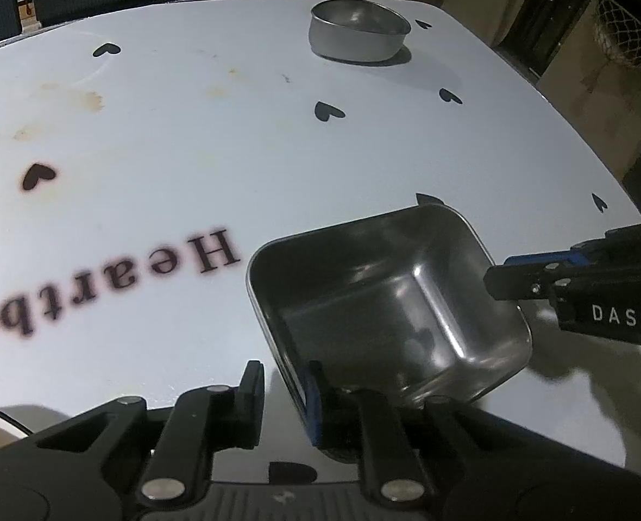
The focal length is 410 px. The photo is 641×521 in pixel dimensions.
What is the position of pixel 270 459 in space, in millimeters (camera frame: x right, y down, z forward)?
(-22, 91, 169)

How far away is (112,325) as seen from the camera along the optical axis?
7.18 inches

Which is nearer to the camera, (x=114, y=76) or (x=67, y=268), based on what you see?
(x=67, y=268)

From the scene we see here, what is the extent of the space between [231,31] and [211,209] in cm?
23.7

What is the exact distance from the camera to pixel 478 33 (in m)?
2.144

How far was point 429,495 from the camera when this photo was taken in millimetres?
53

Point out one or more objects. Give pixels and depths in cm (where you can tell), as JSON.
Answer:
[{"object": "round steel bowl", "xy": [357, 29]}, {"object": "white tablecloth", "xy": [175, 151], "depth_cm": 25.2}, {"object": "square steel bowl", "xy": [387, 309], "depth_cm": 21.3}]

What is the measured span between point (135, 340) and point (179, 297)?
3.2 centimetres

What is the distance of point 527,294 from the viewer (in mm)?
173

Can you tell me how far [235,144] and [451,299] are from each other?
0.173m

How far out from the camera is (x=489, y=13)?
6.584 feet

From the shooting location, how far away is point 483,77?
1.426 feet

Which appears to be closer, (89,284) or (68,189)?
(89,284)

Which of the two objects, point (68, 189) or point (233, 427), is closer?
point (233, 427)

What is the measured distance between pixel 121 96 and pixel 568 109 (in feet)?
7.596

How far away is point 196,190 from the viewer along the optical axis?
0.240 metres

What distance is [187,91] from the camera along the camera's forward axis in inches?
11.40

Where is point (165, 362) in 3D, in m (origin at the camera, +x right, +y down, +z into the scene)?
(-0.074, 0.049, 0.181)
